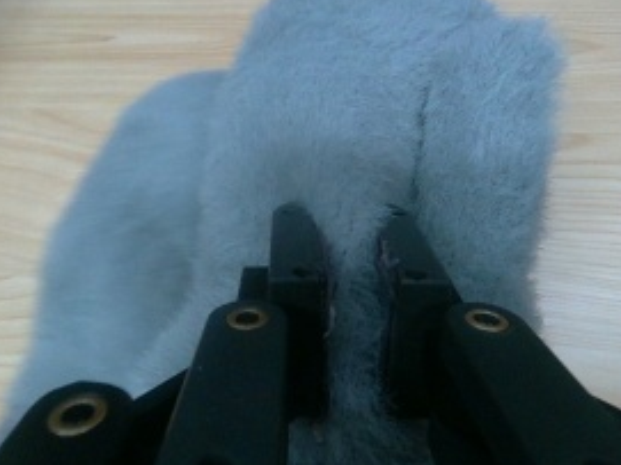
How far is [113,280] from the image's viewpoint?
0.575 feet

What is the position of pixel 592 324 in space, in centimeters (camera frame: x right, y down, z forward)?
(10.1, 3.3, 18.4)

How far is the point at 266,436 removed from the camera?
0.05 meters

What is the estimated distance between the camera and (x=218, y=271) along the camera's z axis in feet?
0.44

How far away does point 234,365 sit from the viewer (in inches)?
2.47

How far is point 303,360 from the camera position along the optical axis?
8.1 centimetres

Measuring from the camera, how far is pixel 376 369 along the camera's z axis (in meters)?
0.09

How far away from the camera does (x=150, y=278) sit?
174 mm

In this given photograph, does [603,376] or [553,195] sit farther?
[553,195]

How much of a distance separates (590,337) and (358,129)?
12.4 cm

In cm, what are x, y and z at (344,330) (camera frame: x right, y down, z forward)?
(0.6, 1.9, 9.5)

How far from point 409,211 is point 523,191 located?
2.8 cm

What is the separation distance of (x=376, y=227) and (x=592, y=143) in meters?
0.16

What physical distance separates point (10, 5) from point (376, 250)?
334 millimetres

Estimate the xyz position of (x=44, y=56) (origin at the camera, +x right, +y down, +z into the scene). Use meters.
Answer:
(-0.158, -0.105, 0.285)

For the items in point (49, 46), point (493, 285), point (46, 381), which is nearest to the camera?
point (493, 285)

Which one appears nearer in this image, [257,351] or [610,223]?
[257,351]

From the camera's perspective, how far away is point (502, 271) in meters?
0.11

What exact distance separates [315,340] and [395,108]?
6.6cm

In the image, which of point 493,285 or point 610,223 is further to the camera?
point 610,223

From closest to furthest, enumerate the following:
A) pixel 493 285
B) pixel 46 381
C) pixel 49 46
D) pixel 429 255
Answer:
pixel 429 255
pixel 493 285
pixel 46 381
pixel 49 46

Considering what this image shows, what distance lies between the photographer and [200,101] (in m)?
0.21

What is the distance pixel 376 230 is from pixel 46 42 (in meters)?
0.28
